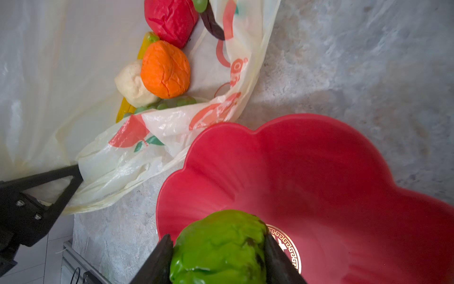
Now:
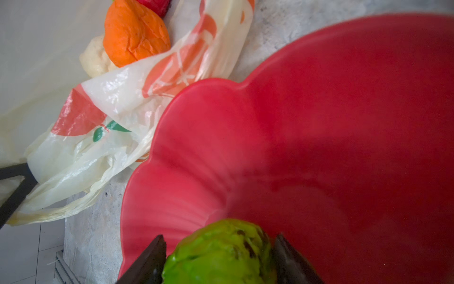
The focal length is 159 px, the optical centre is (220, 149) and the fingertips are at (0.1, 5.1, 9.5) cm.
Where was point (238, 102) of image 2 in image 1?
[251, 141]
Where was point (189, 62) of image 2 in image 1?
[222, 113]
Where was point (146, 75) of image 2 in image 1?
[193, 116]
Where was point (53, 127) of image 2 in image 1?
[110, 140]
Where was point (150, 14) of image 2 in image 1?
[178, 52]
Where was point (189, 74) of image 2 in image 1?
[220, 118]
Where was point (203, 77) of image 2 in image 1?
[228, 120]
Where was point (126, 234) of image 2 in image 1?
[161, 222]
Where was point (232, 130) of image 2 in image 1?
[245, 154]
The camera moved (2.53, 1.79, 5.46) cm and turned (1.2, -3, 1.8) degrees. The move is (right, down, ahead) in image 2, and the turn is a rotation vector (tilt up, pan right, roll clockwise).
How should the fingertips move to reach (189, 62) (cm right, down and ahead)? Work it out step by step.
In image 1: (222, 113)
Lens distortion: small
Corrected for the turn = (222, 113) rotated by (-1.2, 3, -1.8) degrees = (229, 116)
Shift in y = 116 - 62 = 54 px
Pixels from centre = 116 - 149 = -33 px
Depth = (focal length × move down - pixels from centre × move ahead) / shift = (159 × 1.79 - (-33) × 5.46) / 54 = (284.61 - (-180.18)) / 54 = 464.79 / 54 = 8.6 cm
Right of the camera ≈ -1.7 cm
Down from the camera ≈ -4.4 cm
Offset = (right, down, depth) - fingertips = (-1.7, -4.4, 8.6) - (0.1, 5.1, 9.5) = (-1.8, -9.5, -0.9) cm
Between the fingers? no
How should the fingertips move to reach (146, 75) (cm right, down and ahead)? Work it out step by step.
In image 1: (193, 116)
Lens distortion: small
Corrected for the turn = (193, 116) rotated by (-1.2, 3, -1.8) degrees = (201, 120)
Shift in x = 201 - 146 = 55 px
Pixels from centre = 201 - 220 = -19 px
Depth = (focal length × move right - pixels from centre × move ahead) / shift = (159 × 2.53 - (-19) × 5.46) / 55 = (402.27 - (-103.74)) / 55 = 506.01 / 55 = 9.2 cm
Right of the camera ≈ -4.3 cm
Down from the camera ≈ -4.0 cm
Offset = (right, down, depth) - fingertips = (-4.3, -4.0, 9.2) - (0.1, 5.1, 9.5) = (-4.4, -9.1, -0.3) cm
Between the fingers? no
